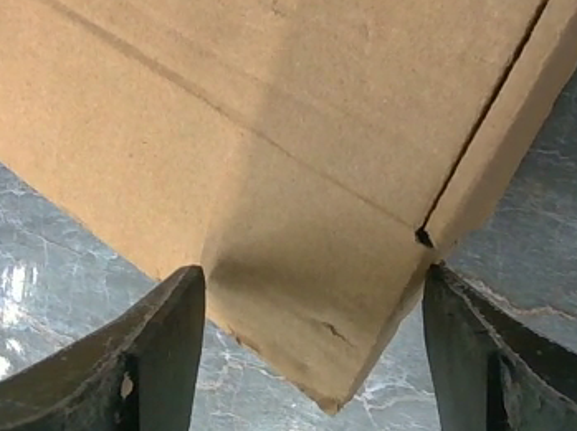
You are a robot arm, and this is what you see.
what's the forward distance to the plain brown corrugated cardboard box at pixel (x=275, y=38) from the fingertips along the tool axis
Options: 6.4 centimeters | 3.1 centimeters
Answer: 3.1 centimeters
How far must the arm move sideways so the gripper is aligned with the plain brown corrugated cardboard box?
Answer: 0.7 centimeters left.
